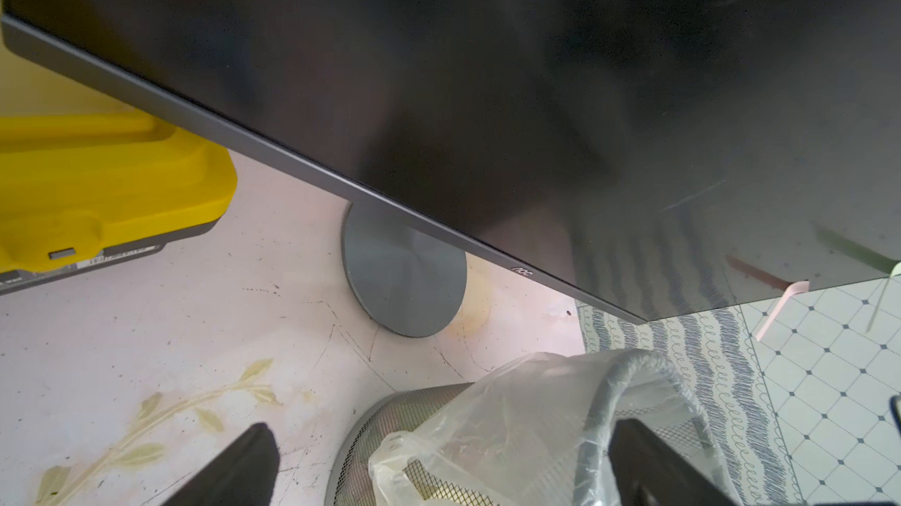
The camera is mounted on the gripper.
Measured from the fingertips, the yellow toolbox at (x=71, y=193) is 16.7 centimeters away.
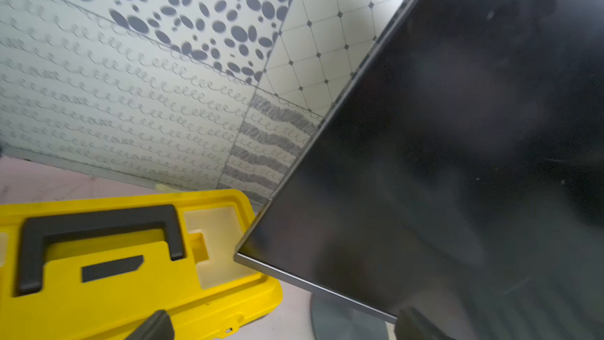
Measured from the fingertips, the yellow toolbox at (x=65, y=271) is 22.1 centimeters away.
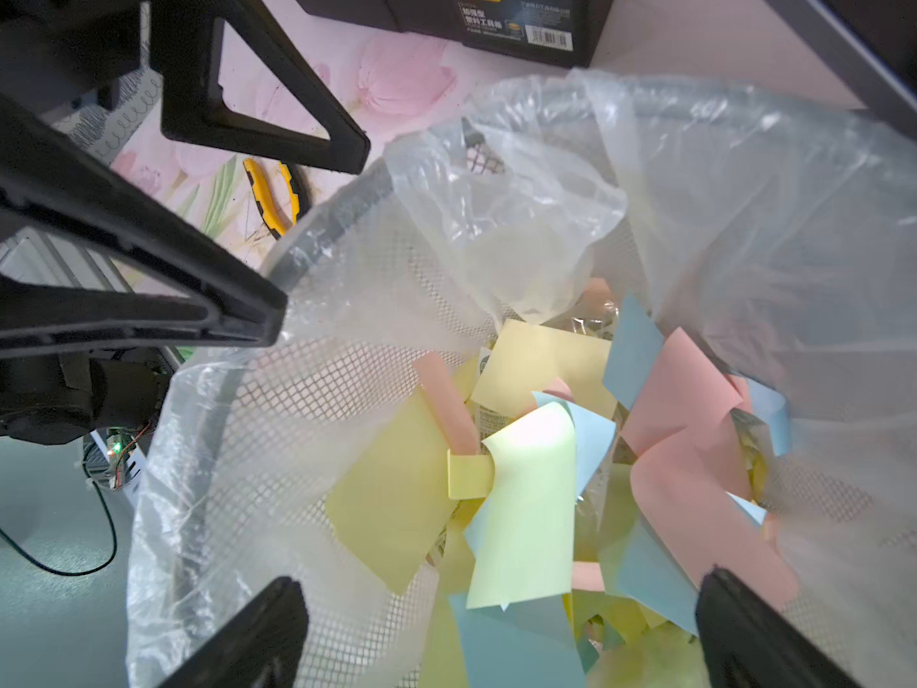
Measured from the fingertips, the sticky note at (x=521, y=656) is 9.2 centimeters away.
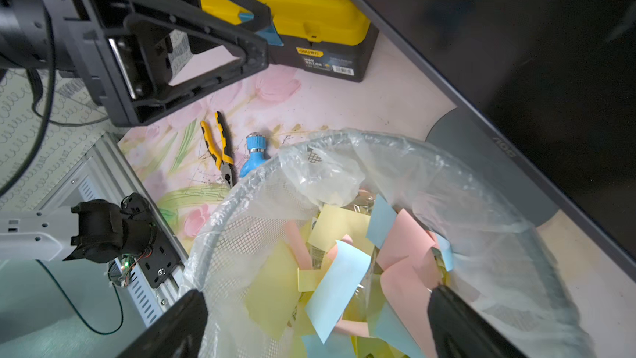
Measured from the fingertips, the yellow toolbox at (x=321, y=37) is 37.1 centimeters away.
